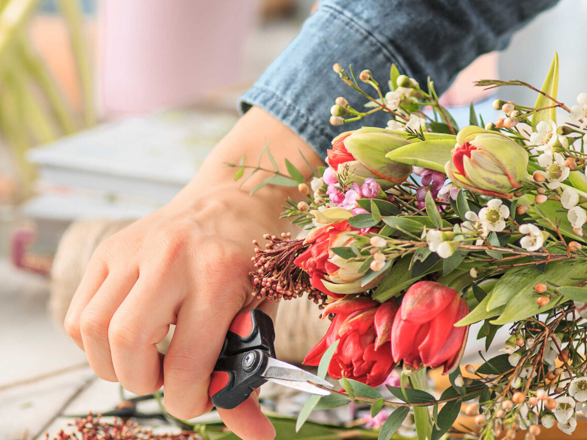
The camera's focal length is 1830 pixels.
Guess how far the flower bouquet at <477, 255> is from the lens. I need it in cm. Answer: 80.3 centimetres
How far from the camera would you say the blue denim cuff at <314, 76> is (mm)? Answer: 945 millimetres
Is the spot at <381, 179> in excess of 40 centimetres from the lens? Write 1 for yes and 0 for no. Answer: 1
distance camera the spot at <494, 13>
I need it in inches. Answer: 39.4 inches
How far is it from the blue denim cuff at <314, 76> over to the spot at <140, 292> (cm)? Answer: 17.1 centimetres
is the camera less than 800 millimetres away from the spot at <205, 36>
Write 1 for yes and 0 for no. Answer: 0
